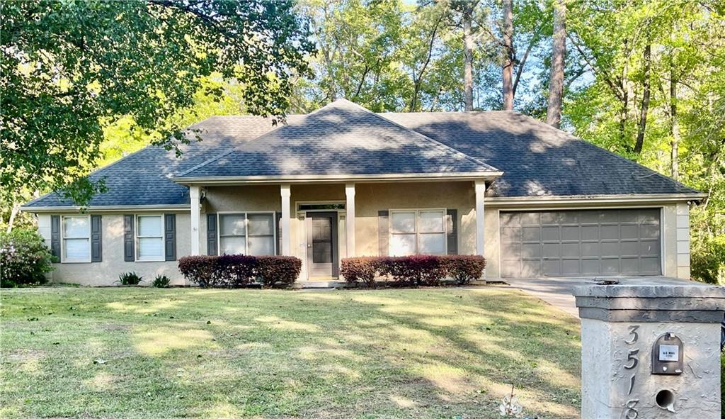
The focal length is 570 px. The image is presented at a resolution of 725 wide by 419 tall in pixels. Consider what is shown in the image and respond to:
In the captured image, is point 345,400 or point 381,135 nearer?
point 345,400

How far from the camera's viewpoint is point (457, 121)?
65.9 feet

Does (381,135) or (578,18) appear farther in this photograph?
(578,18)

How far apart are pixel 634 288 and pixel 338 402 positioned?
288 cm

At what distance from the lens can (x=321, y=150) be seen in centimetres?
1575

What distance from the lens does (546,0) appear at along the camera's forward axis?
83.3 ft

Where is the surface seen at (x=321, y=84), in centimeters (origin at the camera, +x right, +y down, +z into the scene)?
(-236, -711, 3275)

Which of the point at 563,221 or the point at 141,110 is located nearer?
the point at 141,110

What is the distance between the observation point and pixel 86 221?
16.9m

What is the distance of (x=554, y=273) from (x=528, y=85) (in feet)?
61.4

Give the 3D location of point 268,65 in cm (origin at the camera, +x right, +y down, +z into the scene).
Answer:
(-179, -274, 1093)

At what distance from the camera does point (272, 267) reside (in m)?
14.1

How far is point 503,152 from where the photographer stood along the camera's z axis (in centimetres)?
1811

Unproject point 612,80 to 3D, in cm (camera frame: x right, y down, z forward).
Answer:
(983, -506, 2253)

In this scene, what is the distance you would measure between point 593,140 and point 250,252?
14310mm

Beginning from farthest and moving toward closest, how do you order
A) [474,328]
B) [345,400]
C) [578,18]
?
[578,18] → [474,328] → [345,400]

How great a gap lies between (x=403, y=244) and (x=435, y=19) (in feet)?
50.3

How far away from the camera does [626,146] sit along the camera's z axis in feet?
73.3

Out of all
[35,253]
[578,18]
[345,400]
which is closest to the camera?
[345,400]

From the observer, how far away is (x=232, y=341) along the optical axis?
723 centimetres

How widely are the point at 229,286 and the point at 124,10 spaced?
784 cm

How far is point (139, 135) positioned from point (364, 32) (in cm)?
1377

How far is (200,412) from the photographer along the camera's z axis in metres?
4.69
